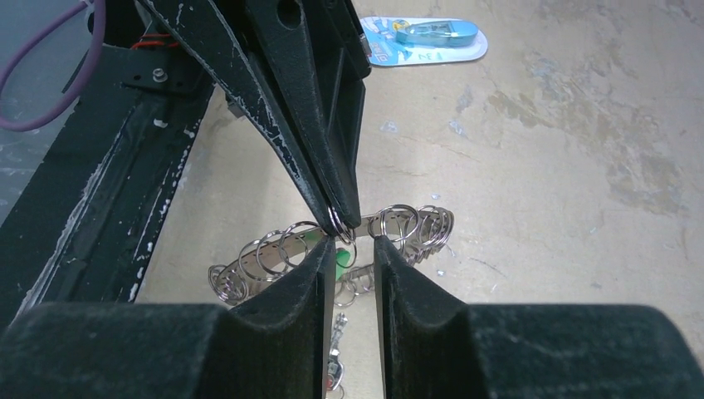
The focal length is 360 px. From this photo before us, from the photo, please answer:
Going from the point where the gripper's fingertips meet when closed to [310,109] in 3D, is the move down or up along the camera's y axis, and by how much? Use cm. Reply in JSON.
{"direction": "up", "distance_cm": 5.0}

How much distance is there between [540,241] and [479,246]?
0.058 metres

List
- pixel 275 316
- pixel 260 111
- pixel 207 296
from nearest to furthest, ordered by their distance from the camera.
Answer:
1. pixel 275 316
2. pixel 260 111
3. pixel 207 296

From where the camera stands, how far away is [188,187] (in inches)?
12.12

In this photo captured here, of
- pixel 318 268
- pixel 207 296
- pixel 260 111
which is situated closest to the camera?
pixel 318 268

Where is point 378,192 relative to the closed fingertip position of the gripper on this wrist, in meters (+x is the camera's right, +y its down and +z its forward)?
(0.020, -0.027, 0.175)

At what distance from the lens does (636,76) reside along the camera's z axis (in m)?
0.435

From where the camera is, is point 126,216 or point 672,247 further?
point 672,247

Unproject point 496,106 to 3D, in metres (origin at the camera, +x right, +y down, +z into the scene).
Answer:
(0.149, -0.106, 0.387)

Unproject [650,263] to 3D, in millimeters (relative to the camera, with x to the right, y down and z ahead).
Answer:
(263, 53, 321)

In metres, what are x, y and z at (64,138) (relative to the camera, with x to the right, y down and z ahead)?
(-0.253, -0.058, 0.306)

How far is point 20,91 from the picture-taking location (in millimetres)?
324

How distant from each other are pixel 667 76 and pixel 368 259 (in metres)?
0.449

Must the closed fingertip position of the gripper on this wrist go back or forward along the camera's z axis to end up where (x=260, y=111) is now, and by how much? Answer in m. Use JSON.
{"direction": "back", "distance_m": 0.018}

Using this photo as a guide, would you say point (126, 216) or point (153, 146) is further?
point (153, 146)

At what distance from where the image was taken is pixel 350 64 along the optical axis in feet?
0.559

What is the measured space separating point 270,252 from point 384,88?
0.267 metres

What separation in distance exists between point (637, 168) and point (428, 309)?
407 millimetres

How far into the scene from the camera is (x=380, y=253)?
0.123m

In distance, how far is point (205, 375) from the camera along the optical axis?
34 millimetres

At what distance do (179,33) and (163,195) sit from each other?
211 millimetres

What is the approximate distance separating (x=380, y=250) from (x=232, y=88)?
78mm

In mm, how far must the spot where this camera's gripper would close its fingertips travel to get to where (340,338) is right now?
145

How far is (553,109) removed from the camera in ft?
1.293

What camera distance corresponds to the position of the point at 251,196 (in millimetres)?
310

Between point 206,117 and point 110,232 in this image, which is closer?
point 110,232

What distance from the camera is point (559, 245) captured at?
1.050ft
